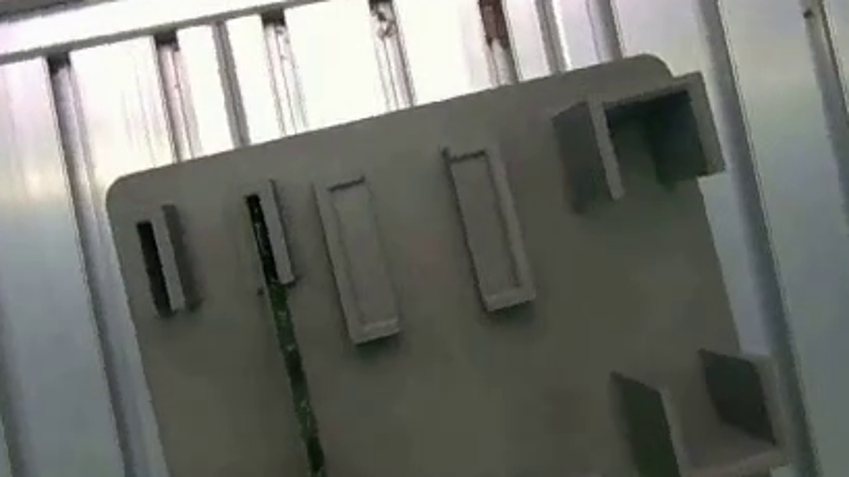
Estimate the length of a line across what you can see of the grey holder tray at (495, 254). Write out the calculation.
Real size ~ 20.5 cm
Edges: (166, 452), (730, 324)
Size in the image = sqrt((730 - 166)**2 + (452 - 324)**2) = 578 px
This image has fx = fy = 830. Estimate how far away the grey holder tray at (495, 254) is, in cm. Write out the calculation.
Distance = focal length * real size / size in the image = 830 * 20.5 / 578 = 29.4 cm
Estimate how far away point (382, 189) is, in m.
0.291
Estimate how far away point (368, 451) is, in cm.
28.9
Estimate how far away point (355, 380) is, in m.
0.289
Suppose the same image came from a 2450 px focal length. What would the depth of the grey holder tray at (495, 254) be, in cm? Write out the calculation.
Distance = focal length * real size / size in the image = 2450 * 20.5 / 578 = 86.9 cm
